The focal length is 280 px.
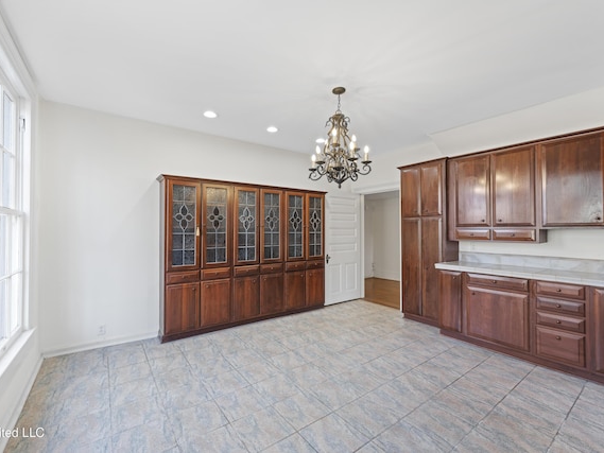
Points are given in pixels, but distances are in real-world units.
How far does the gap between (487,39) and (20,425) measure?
14.6 ft

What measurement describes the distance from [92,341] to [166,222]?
5.33 feet

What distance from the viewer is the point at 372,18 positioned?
1923mm

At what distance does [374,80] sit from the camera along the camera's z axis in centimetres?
270

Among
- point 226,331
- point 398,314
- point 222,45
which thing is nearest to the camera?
point 222,45

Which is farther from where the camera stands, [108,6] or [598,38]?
[598,38]

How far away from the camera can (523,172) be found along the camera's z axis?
339 centimetres

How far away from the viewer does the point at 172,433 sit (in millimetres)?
1923

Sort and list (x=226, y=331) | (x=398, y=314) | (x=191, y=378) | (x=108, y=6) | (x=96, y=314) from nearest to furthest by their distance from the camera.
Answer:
(x=108, y=6) → (x=191, y=378) → (x=96, y=314) → (x=226, y=331) → (x=398, y=314)

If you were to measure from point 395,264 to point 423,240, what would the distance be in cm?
362

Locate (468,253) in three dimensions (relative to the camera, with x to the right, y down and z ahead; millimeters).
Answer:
(2442, 390, 4216)

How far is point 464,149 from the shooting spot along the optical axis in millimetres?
4153

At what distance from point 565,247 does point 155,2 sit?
4650 mm

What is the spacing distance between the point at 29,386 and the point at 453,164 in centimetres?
532

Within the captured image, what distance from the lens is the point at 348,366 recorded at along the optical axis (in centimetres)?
291

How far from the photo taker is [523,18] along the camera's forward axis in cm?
195

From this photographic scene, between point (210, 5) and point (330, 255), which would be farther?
point (330, 255)

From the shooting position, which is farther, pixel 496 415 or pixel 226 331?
pixel 226 331

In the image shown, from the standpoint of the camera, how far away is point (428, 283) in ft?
14.0

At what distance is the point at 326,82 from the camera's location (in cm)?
271

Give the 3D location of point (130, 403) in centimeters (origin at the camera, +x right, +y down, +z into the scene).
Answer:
(-141, 145, 223)

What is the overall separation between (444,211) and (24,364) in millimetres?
4952

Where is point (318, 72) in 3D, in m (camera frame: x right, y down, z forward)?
(0.15, -1.41, 2.56)
